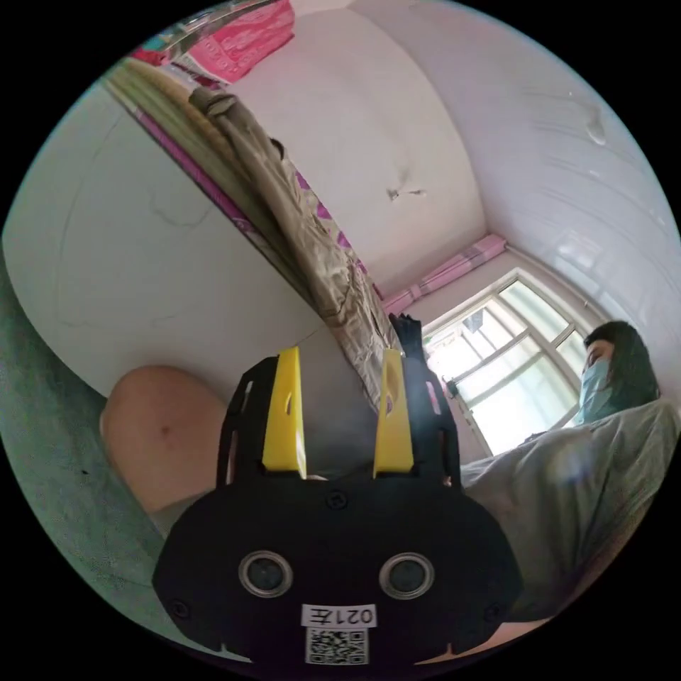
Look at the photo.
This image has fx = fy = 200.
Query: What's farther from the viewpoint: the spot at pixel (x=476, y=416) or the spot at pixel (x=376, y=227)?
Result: The spot at pixel (x=376, y=227)
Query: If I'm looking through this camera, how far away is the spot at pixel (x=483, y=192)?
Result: 2.42 m
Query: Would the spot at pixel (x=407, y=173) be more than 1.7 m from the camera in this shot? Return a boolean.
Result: True
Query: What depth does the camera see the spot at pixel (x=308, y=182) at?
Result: 2.23 m
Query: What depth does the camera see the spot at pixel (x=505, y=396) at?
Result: 2.25 m
